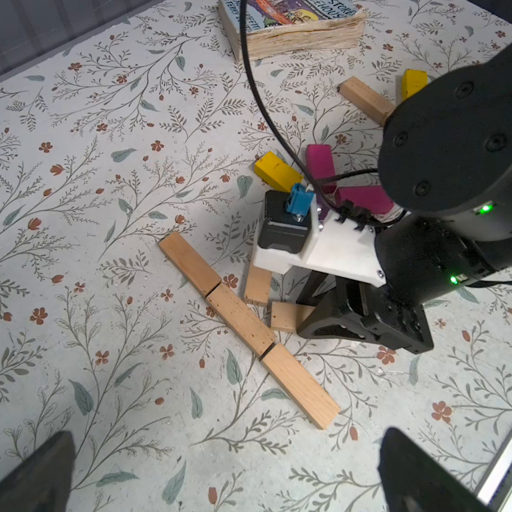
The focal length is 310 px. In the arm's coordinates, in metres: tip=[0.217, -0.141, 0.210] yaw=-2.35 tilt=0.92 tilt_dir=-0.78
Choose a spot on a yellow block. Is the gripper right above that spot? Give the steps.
Yellow block: at (272, 167)
Going straight down, the gripper lands at: (224, 434)
Error right in the image ≈ 0.059 m
Error up in the image ≈ 0.268 m
Image right, in the arm's axes = (cos(yaw), sin(yaw)) = (cos(-2.35), sin(-2.35)) = (-0.703, -0.711)
Image up, in the arm's axes = (-sin(yaw), cos(yaw)) = (0.711, -0.703)
Move = error right × image right + error up × image up = 0.059 × (-0.703, -0.711) + 0.268 × (0.711, -0.703) = (0.149, -0.230) m
Target = tip + move = (0.217, -0.141) + (0.149, -0.230) = (0.366, -0.371) m
Length of the move = √(0.149² + (-0.230)²) = 0.274 m
Lined up (within 0.02 m)? 0.274 ≥ 0.02, so no
